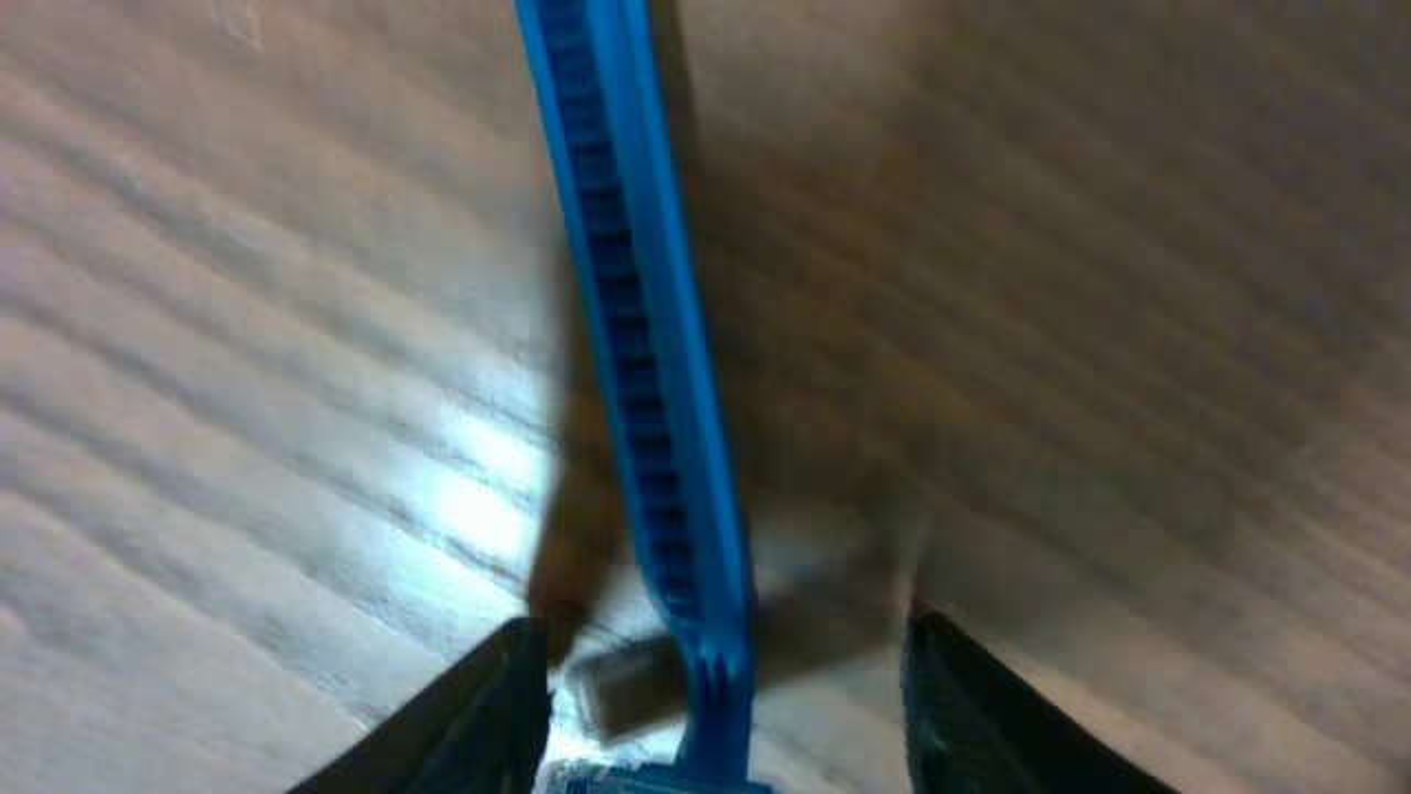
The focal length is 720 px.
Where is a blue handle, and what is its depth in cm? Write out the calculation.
Position in the image: (684, 585)
Edge pixels: (606, 396), (712, 374)
Span in pixels = √((712 − 606)² + (396 − 374)²) = 108 px
True span ≈ 1.3 cm
Distance = focal length × true span ÷ span in pixels = 720 × 1.3 ÷ 108 = 8.7 cm
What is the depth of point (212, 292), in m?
0.087
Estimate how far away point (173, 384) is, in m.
0.090
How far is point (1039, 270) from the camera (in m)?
0.083
